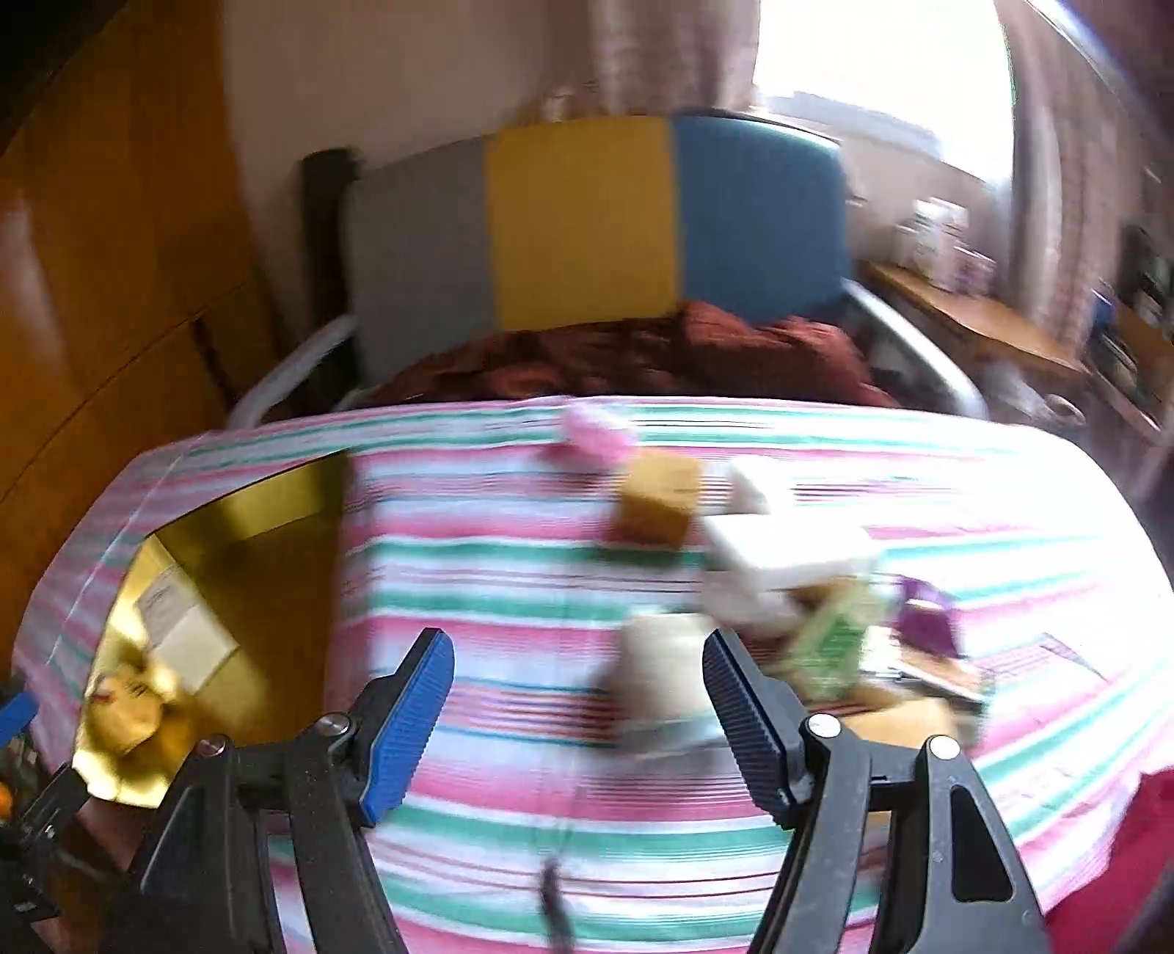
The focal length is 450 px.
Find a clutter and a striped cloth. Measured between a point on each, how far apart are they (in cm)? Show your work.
Clutter: pixel (662, 481), depth: about 29.7 cm
Striped cloth: pixel (475, 531), depth: about 32.2 cm
Offset across the image: about 13.5 cm
Depth offset = 32.2 - 29.7 = 2.5 cm
Straight-line distance = sqrt(offset across the image^2 + depth offset^2) = sqrt(13.5^2 + 2.5^2) = 13.7 cm
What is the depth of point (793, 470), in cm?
34.5
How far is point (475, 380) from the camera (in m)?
0.64
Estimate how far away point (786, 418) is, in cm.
39.8
